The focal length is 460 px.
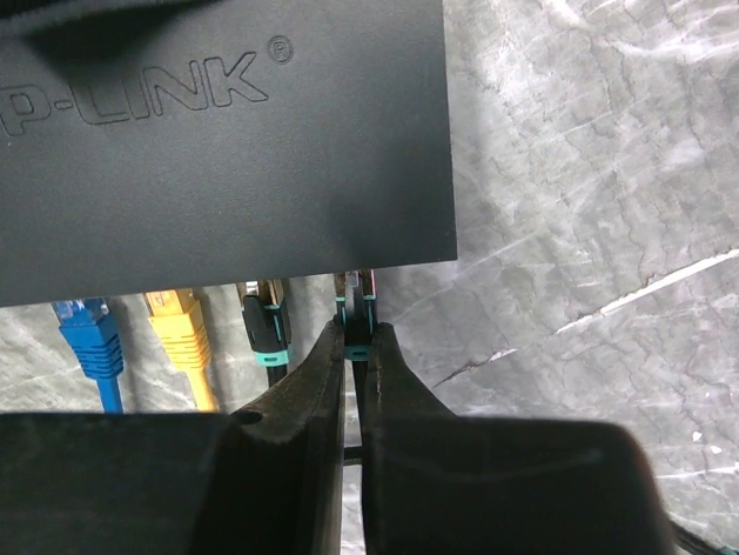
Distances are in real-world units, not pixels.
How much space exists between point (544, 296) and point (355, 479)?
0.104 m

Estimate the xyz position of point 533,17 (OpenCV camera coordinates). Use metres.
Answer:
(0.042, -0.067, 0.116)

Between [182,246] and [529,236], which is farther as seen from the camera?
[529,236]

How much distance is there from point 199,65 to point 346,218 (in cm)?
4.8

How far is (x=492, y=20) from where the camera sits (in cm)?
11.7

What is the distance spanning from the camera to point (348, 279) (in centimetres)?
13.4

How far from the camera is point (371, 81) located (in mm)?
105

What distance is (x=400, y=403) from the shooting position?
82 mm

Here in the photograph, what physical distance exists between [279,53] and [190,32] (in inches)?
0.79

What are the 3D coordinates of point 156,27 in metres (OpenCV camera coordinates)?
(-0.047, -0.055, 0.102)

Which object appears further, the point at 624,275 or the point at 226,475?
the point at 624,275

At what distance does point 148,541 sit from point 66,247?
0.113 metres

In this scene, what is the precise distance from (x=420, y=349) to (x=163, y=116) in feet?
0.340

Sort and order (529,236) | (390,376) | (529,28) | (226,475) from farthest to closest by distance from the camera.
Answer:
(529,236) → (529,28) → (390,376) → (226,475)

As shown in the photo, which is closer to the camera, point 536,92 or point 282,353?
point 536,92

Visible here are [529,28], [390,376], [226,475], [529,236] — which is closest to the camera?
[226,475]

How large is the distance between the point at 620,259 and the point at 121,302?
0.535 ft

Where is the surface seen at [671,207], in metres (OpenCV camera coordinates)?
(0.090, -0.021, 0.135)

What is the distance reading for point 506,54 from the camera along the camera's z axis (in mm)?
120

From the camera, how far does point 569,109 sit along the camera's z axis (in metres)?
0.125

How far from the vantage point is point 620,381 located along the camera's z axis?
0.161 m

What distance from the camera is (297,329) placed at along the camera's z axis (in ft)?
0.518

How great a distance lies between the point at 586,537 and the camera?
1.14 inches
